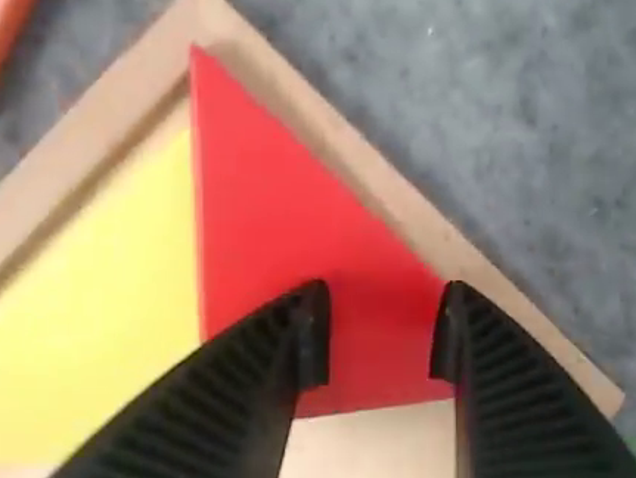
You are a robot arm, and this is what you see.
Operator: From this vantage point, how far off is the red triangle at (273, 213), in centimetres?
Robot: The camera is 12.6 centimetres from the red triangle at (273, 213).
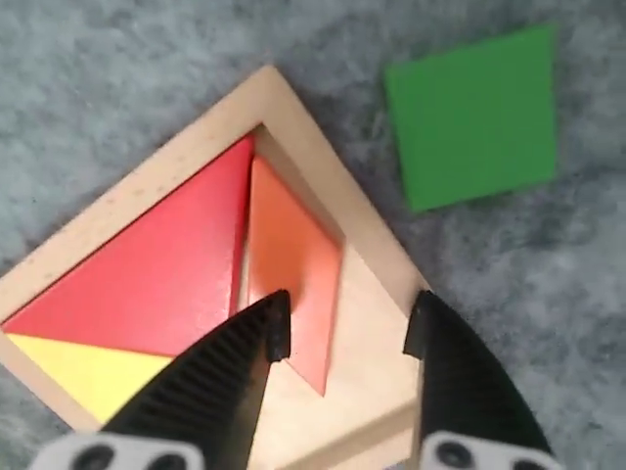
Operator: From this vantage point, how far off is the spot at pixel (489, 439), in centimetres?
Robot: The camera is 7.7 centimetres from the spot at pixel (489, 439).
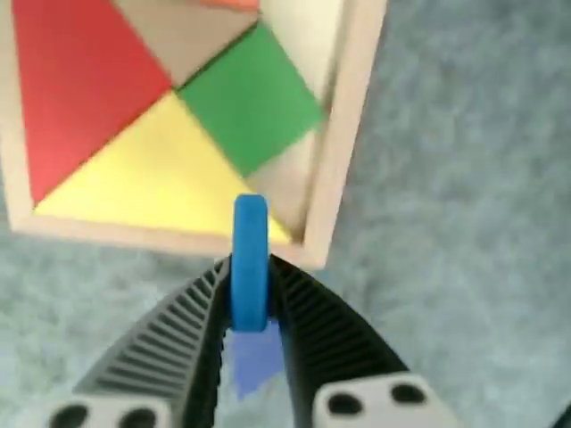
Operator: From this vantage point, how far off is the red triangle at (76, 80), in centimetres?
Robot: The camera is 13.6 centimetres from the red triangle at (76, 80).
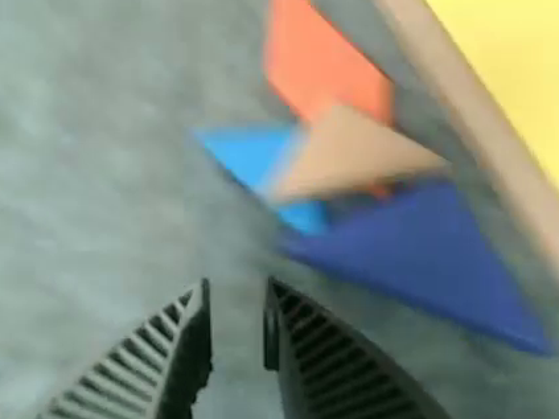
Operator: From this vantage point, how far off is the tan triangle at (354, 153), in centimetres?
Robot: The camera is 15.7 centimetres from the tan triangle at (354, 153).
